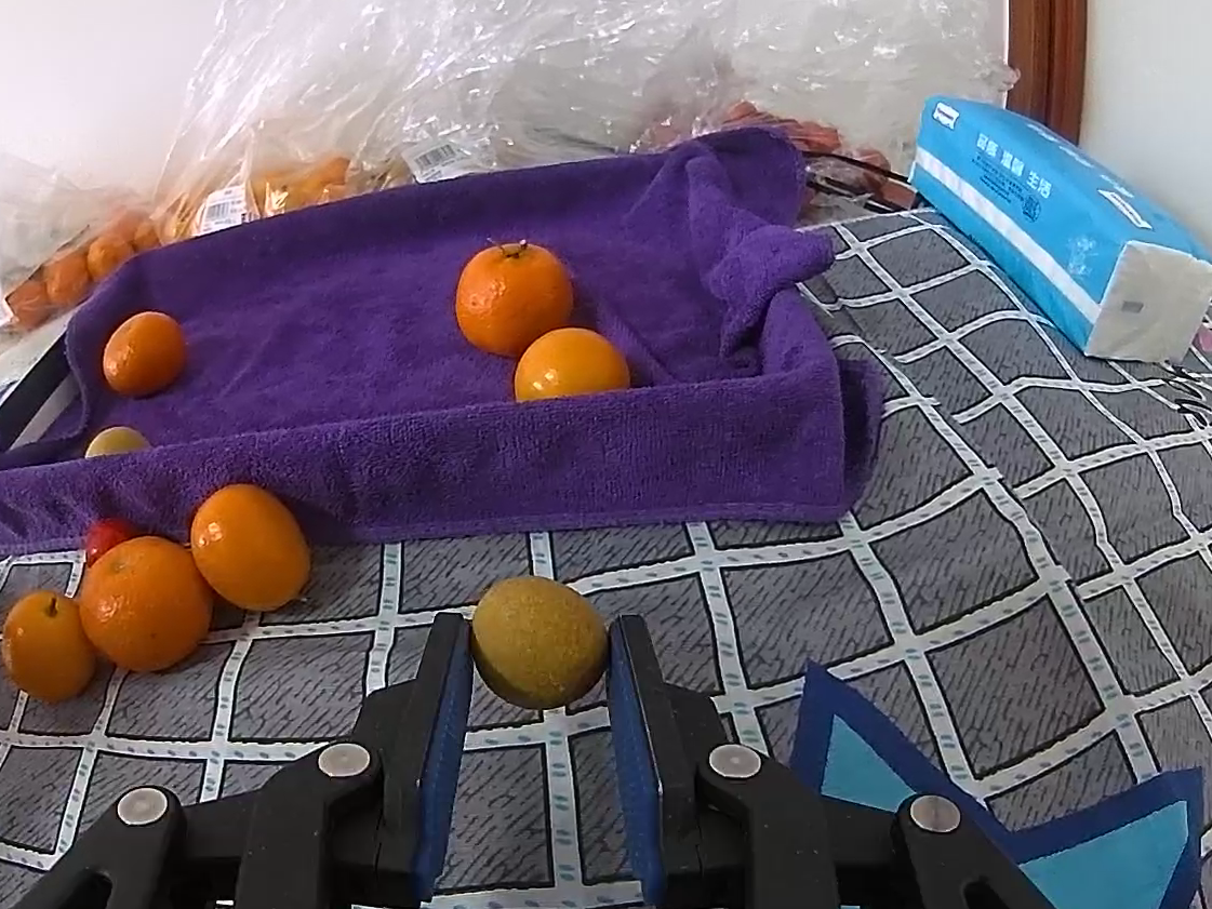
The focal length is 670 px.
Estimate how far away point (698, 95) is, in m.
0.32
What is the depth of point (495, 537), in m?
0.18
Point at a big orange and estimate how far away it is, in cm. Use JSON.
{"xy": [145, 600], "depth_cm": 14.9}
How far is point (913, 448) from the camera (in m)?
0.17
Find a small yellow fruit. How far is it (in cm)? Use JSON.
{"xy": [541, 644], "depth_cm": 10.8}
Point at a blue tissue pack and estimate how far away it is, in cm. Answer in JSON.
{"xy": [998, 196], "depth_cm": 22.5}
